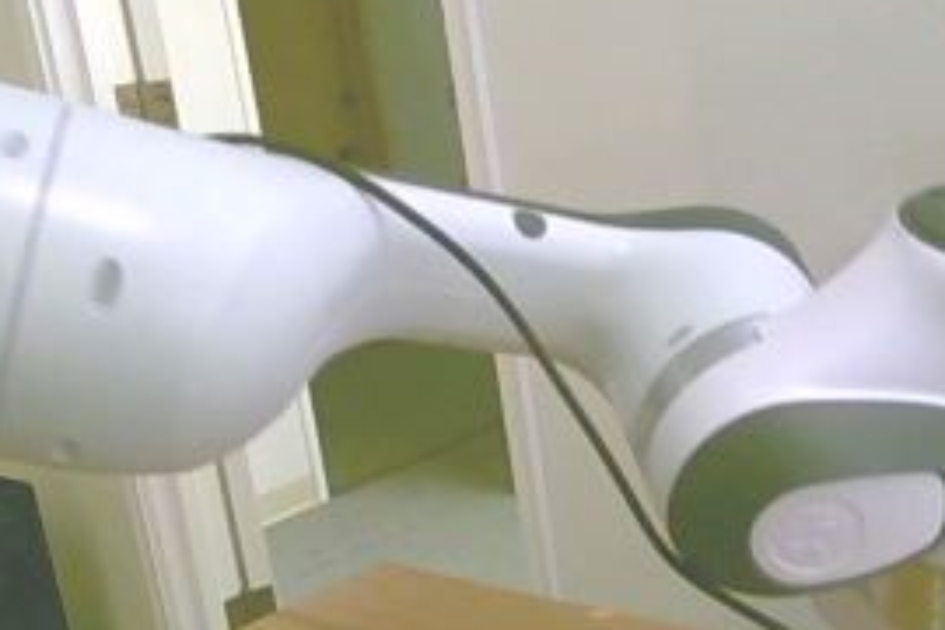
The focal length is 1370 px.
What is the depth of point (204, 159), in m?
0.402
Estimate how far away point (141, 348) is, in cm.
37.7
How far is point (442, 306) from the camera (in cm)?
52.4
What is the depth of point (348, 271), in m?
0.438
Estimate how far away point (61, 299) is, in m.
0.366
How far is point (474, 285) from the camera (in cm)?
52.4
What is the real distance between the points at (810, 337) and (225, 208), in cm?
20.0
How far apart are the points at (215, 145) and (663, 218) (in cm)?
21.0
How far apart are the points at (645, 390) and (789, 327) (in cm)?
6.3
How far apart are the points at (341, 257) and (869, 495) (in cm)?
19.2
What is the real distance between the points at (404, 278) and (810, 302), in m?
0.148
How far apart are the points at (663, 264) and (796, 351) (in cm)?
9.2
